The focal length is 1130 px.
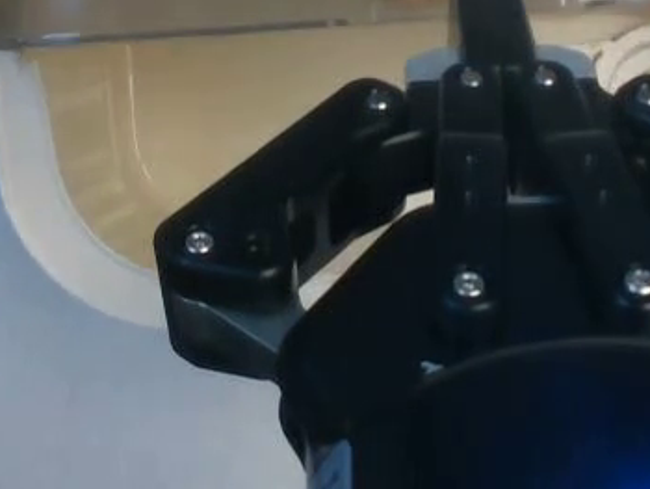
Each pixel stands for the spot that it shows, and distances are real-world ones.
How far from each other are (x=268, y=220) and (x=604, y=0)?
16.6 cm

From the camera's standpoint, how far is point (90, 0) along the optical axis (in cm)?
29.8

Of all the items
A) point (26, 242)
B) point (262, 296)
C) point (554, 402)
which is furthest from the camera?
point (26, 242)

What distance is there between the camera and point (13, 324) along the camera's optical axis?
588mm

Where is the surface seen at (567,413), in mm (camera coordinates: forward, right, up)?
(118, 25, -17)

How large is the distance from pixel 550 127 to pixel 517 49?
0.032 m

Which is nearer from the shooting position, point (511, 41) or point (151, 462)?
point (511, 41)

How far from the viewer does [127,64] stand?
551 mm

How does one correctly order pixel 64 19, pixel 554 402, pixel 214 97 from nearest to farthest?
1. pixel 554 402
2. pixel 64 19
3. pixel 214 97

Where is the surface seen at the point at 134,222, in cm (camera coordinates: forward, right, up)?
(49.0, -8.3, 1.0)

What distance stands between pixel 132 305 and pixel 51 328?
17.1 cm

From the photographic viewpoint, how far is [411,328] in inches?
5.52

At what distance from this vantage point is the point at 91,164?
46.9 centimetres

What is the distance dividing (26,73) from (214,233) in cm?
28.7

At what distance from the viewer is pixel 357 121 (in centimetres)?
17.8

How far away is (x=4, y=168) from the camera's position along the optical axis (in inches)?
16.75

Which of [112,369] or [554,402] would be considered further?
[112,369]

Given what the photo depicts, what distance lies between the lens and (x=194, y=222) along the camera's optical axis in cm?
16.0

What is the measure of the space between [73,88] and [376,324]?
0.341 meters

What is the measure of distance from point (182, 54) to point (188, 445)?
200 millimetres

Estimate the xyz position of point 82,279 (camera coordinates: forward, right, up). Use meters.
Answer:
(0.429, -0.092, -0.013)

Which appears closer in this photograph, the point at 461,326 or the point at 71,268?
the point at 461,326

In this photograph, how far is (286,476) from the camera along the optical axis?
0.585 metres
